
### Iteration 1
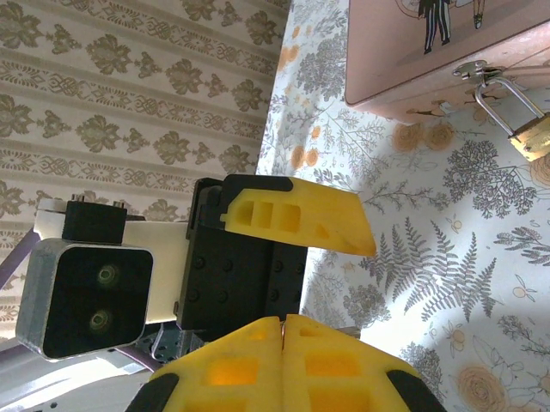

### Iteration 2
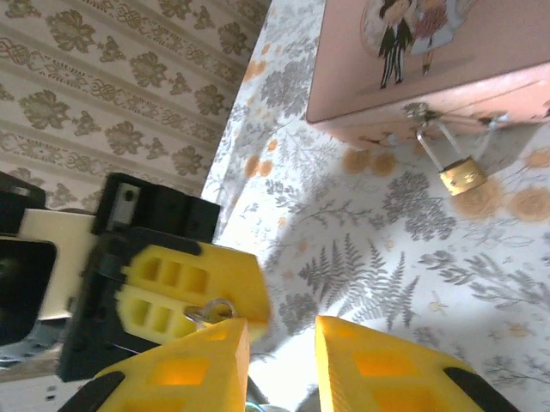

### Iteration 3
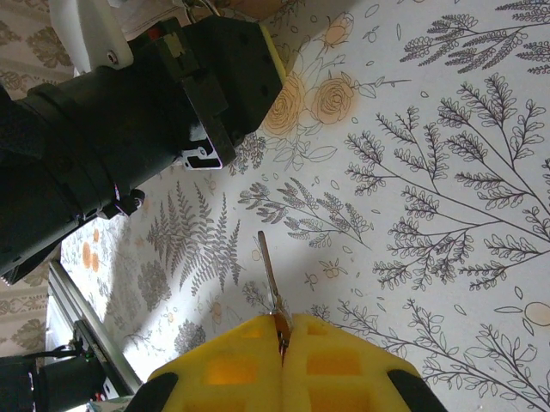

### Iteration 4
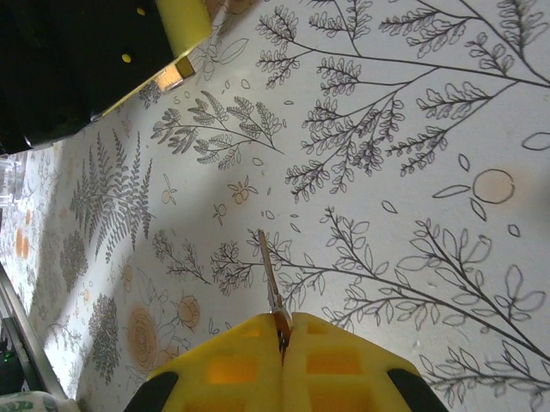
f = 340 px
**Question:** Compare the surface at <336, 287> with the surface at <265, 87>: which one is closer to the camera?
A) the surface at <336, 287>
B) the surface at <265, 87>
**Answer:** A

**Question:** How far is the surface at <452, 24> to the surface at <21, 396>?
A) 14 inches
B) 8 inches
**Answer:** A

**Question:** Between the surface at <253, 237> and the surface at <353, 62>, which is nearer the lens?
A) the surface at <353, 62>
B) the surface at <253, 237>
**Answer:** A

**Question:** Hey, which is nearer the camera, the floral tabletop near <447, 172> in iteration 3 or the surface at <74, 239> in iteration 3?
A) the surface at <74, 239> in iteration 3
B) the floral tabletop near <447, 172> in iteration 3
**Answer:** B

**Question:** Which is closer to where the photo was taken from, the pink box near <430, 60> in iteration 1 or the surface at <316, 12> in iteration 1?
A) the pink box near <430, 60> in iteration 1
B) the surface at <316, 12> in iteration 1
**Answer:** A

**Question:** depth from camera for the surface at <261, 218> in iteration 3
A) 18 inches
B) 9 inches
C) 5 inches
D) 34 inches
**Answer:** B

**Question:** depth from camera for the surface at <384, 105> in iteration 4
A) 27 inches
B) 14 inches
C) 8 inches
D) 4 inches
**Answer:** D

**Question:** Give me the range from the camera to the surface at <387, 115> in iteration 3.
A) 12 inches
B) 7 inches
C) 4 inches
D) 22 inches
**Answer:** B

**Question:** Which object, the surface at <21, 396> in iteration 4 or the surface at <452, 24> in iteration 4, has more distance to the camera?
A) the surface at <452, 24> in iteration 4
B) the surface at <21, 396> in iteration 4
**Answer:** B

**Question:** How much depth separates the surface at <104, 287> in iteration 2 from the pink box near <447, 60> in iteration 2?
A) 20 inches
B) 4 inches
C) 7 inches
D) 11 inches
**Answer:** B

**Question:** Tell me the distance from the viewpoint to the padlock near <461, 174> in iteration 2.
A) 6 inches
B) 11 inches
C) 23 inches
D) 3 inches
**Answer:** B

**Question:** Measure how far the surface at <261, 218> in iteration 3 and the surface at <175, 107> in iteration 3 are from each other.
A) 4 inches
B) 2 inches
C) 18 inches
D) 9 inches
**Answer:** A

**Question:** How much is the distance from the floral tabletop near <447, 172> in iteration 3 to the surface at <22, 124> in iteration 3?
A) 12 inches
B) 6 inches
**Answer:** B

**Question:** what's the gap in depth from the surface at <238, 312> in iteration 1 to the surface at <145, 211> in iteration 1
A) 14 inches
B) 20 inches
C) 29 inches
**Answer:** B

